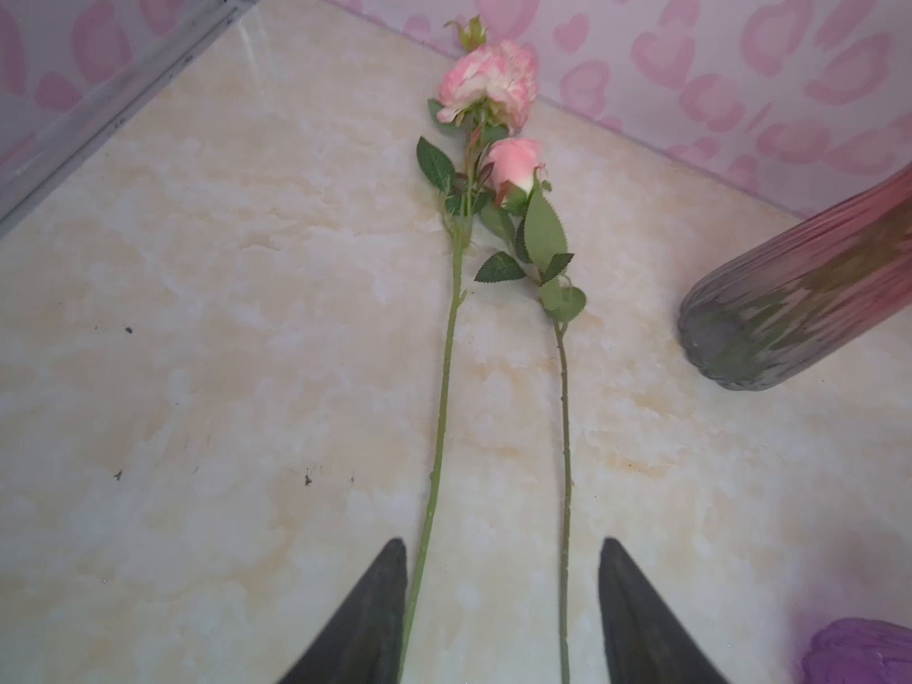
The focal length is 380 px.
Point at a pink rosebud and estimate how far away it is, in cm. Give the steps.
Position in the image: (514, 166)
Opposite edges: (492, 163), (538, 165)
Span in pixels = √((538 - 492)² + (165 - 163)²) = 46 px
Actual span ≈ 4.0 cm
Depth = focal length × actual span / span in pixels = 380 × 4.0 / 46 = 33.0 cm
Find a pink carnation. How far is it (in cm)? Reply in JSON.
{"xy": [492, 77], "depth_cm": 32.1}
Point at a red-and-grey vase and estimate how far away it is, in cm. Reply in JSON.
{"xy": [855, 267], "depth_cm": 23.3}
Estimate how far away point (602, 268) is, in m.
0.361
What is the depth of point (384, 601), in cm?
7.5
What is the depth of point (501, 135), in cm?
34.0
